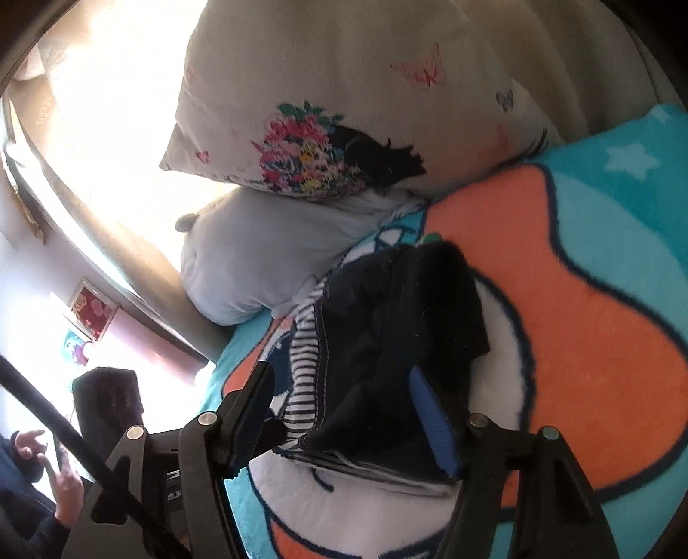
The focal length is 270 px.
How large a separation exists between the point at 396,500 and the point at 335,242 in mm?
281

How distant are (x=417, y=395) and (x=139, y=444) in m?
0.107

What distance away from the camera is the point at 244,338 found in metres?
0.453

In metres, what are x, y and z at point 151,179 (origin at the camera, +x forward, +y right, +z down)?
(0.346, -0.335, -0.209)

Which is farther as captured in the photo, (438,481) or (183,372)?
(183,372)

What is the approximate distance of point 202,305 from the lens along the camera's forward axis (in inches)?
17.95

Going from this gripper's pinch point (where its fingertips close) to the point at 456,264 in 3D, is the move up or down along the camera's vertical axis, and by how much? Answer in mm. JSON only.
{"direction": "up", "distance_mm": 55}

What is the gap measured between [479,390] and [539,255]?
9.6cm

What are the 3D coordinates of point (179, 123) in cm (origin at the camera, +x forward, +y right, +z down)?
(21.2, -18.4, -19.9)

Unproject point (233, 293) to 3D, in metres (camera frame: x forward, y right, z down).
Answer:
(0.377, -0.161, -0.005)

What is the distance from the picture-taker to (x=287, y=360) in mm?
301

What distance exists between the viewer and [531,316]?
0.403 ft

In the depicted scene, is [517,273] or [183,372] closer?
[517,273]

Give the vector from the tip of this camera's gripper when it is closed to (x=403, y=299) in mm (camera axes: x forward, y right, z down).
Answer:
(11, 33, -35)

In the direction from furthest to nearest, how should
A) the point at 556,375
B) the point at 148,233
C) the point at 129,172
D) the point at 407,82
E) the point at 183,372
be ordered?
the point at 183,372 > the point at 148,233 > the point at 129,172 > the point at 407,82 > the point at 556,375

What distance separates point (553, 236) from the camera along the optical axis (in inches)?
5.17

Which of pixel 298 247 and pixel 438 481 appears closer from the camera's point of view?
pixel 438 481

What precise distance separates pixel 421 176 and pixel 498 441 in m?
0.234

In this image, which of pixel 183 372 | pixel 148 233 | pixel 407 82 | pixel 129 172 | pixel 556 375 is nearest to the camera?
pixel 556 375

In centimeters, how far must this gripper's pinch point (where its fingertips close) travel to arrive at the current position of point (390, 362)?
2.6

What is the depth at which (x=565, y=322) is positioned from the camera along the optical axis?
0.341ft

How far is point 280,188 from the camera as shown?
0.912 feet

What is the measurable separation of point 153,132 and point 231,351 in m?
0.415

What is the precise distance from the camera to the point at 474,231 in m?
0.191

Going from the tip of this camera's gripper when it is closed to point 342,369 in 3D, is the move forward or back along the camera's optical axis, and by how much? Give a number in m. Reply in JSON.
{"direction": "forward", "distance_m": 0.033}

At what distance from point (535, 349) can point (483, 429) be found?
7.5 cm

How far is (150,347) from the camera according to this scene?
4.638 feet
